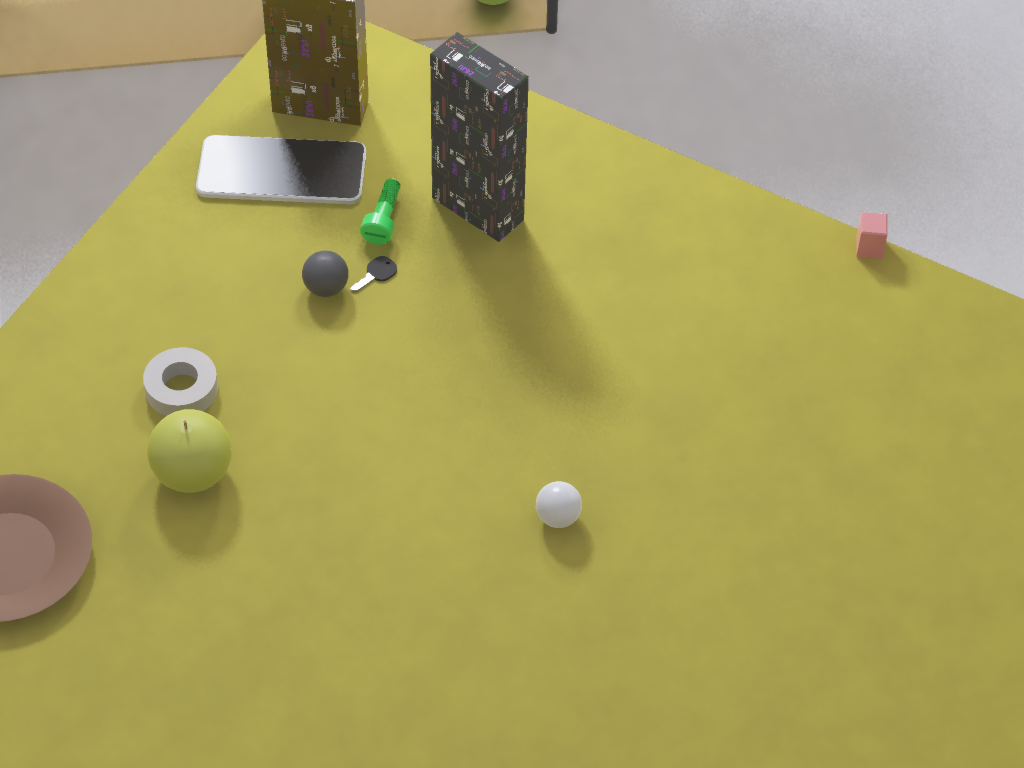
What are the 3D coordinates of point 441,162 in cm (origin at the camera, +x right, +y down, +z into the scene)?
(-6.6, -20.6, 224.0)

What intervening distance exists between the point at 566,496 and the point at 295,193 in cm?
44.5

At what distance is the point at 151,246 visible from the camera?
88.60 inches

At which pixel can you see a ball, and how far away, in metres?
[558,504], 2.038 metres

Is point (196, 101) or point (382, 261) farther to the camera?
point (196, 101)

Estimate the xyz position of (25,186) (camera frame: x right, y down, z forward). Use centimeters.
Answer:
(-71.0, -28.8, 350.5)

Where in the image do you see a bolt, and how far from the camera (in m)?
(380, 220), 2.235 m

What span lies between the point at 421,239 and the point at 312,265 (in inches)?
4.88

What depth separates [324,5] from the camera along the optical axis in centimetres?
222.5

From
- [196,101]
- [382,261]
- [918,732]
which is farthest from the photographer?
[196,101]

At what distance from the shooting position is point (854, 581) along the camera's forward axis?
6.694 ft

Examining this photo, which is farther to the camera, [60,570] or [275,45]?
[275,45]

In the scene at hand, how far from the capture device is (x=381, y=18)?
371.8cm

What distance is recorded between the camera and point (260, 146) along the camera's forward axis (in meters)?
2.318

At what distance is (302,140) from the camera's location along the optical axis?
2.324 m

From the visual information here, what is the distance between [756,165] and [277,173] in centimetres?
139.3

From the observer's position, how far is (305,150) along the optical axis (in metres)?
2.316

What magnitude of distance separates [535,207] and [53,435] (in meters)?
0.506

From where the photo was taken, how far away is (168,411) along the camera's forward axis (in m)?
2.125
